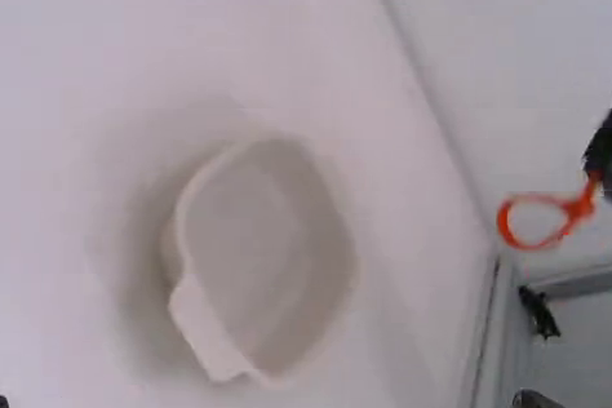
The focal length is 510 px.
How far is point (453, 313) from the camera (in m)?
0.681
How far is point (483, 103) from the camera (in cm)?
86.4
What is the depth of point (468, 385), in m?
0.628
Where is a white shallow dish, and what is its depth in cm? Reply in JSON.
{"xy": [257, 251], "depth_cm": 38.1}
